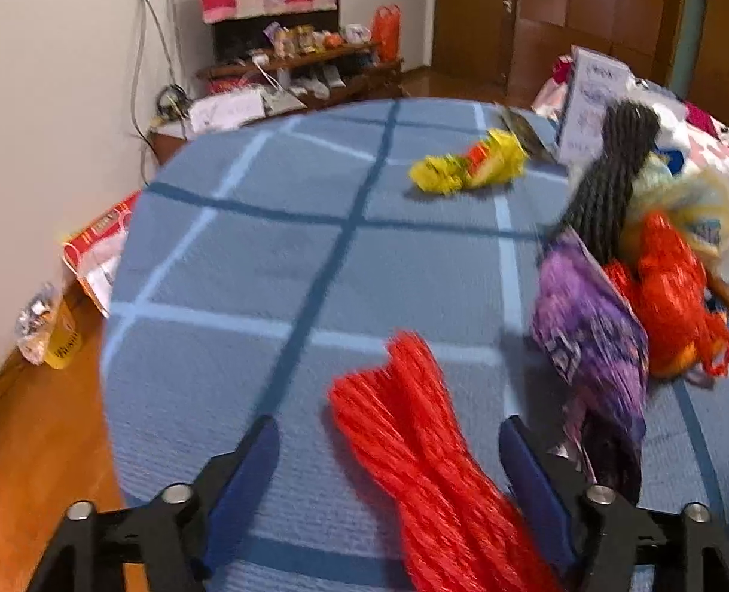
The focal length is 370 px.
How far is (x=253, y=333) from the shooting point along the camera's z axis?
0.584 feet

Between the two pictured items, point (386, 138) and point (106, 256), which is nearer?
point (386, 138)

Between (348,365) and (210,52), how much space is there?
1.68 m

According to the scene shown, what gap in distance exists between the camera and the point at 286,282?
206 millimetres

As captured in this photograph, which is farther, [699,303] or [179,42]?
[179,42]

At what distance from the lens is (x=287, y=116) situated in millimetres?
1194

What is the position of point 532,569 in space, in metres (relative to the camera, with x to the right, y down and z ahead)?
(0.047, 0.076, 0.075)

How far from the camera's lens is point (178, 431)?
13.7 cm

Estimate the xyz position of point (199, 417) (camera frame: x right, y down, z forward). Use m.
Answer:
(-0.072, 0.051, 0.142)

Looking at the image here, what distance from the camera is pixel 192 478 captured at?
0.12 meters

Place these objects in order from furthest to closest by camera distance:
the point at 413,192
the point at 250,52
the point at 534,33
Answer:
the point at 534,33 → the point at 250,52 → the point at 413,192

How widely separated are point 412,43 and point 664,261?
3860 millimetres

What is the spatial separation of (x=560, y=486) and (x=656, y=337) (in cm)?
11.2

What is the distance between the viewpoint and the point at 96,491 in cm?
63.1

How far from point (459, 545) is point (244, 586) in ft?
0.25

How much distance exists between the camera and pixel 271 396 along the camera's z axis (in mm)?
152

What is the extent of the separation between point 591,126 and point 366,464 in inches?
14.52

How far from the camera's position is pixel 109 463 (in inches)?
27.09

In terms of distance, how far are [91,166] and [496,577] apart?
4.880 ft

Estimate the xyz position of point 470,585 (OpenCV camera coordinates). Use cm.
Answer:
(2.8, 7.9, 7.5)

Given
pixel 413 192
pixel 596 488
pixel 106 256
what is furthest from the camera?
pixel 106 256

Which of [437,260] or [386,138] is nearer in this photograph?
[437,260]

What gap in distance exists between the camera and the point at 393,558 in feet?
0.33
